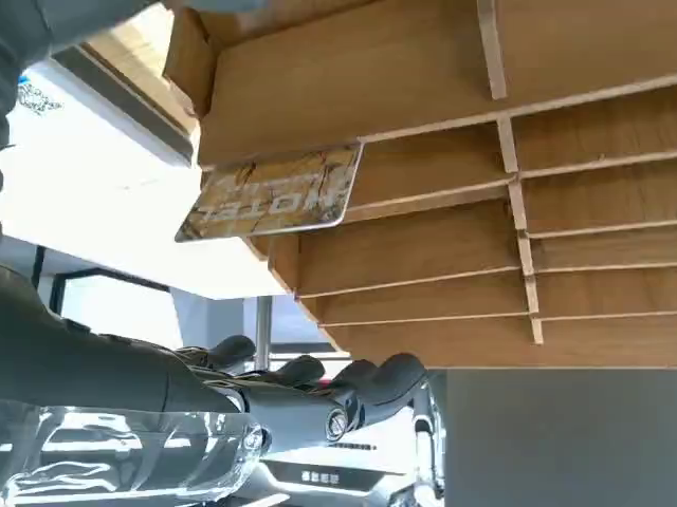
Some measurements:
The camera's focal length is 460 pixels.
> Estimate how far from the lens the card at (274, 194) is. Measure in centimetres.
about 13.2 centimetres
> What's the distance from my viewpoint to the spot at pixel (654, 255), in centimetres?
about 16.0 centimetres
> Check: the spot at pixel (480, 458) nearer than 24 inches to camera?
yes
